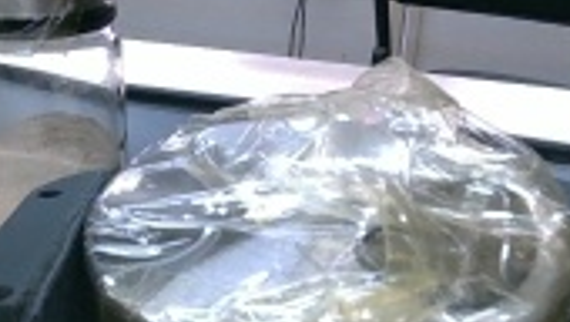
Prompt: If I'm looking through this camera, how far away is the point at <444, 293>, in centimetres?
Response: I'd estimate 7.5 cm.

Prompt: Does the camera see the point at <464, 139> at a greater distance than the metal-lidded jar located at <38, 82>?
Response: nope

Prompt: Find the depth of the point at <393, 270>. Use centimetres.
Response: 7.7 cm, roughly.

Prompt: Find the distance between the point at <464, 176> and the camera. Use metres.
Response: Its depth is about 0.093 m.

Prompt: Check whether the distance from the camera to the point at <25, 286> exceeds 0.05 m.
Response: yep

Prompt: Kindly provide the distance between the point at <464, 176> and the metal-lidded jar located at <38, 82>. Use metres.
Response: I'd say 0.203 m.

